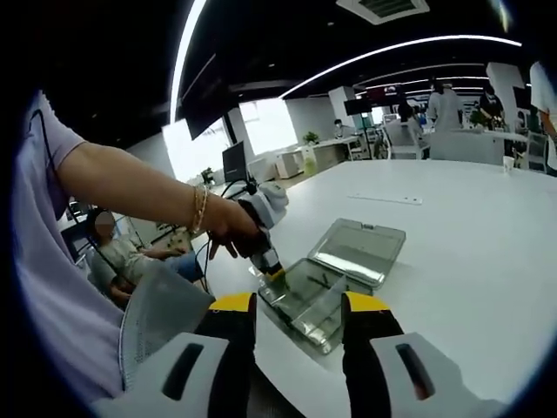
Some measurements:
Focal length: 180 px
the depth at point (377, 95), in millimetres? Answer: 2208
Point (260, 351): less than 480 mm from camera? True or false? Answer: True.
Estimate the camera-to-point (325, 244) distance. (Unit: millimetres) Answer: 371
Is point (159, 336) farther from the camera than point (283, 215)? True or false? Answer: False.
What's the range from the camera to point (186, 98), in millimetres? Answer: 928
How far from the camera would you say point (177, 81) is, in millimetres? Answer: 1826
